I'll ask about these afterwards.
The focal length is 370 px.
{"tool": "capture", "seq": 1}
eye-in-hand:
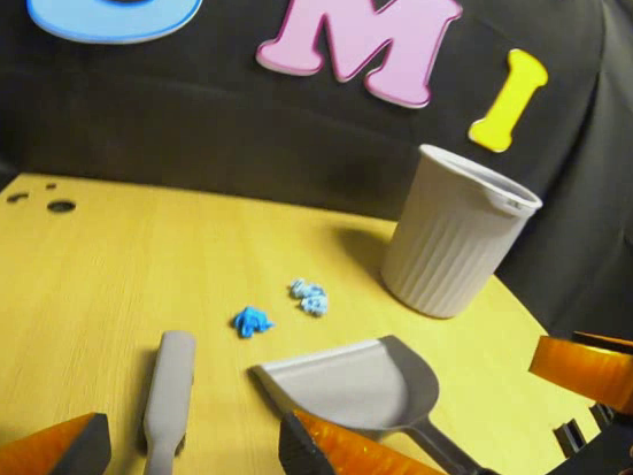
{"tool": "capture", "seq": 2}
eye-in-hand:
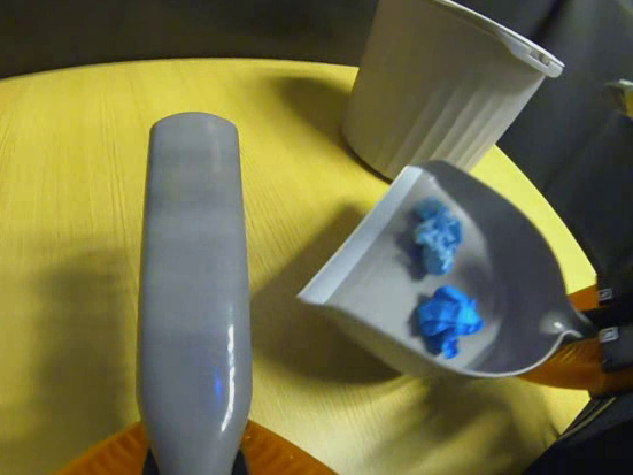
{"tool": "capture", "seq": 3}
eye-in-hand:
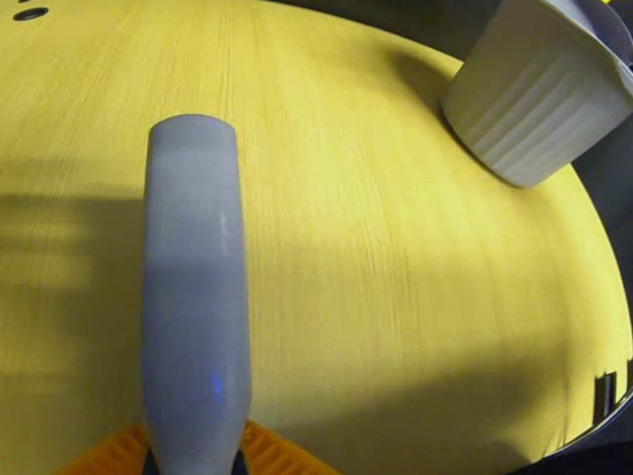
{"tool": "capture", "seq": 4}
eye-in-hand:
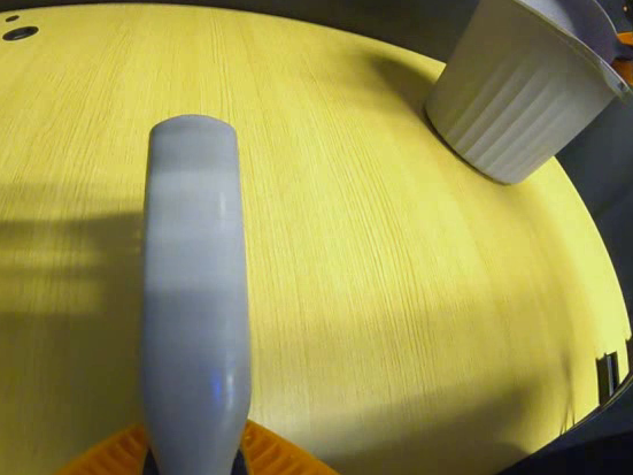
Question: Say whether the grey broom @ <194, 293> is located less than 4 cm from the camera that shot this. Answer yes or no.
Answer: no

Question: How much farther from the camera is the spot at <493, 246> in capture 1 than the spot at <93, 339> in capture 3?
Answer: 36.1 cm

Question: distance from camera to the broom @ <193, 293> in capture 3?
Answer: 10.2 cm

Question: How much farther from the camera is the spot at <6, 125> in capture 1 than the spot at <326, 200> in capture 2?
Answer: 12.6 cm

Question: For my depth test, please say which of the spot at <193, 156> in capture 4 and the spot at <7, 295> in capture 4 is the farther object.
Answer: the spot at <7, 295> in capture 4

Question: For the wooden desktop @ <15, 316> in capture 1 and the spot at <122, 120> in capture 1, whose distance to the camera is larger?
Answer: the spot at <122, 120> in capture 1

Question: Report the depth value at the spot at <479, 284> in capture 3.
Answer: 27.9 cm

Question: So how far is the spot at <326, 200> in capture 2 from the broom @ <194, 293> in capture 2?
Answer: 24.8 cm

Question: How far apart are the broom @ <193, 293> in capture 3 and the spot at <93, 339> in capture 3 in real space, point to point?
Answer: 9.6 cm

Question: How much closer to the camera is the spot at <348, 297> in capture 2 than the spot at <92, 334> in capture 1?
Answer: 7.2 cm

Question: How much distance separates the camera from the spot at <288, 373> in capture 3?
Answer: 18.4 cm

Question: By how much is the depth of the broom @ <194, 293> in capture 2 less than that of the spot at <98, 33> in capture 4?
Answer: 22.7 cm

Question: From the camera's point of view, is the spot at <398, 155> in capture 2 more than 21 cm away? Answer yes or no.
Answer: yes

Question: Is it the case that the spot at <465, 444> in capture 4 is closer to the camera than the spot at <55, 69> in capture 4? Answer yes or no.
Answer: yes

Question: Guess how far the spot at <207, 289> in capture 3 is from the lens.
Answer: 10.4 cm

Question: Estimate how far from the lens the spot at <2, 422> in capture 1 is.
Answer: 18.8 cm

